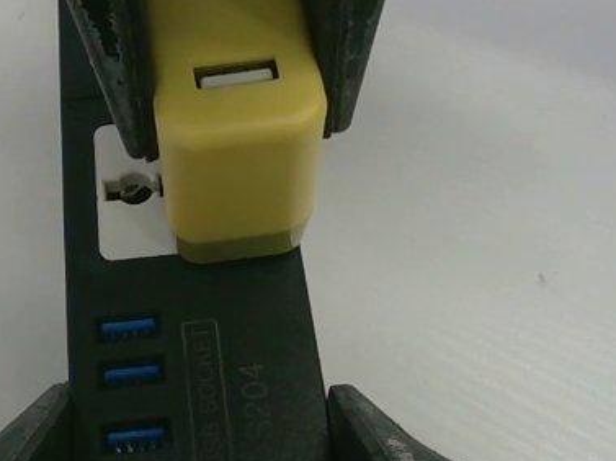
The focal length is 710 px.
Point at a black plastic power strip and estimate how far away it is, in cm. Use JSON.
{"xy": [195, 375], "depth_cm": 13.5}
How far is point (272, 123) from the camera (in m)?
0.103
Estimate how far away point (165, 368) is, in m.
0.136
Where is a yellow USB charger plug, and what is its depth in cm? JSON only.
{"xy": [239, 82], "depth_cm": 10.6}
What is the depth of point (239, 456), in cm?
12.8
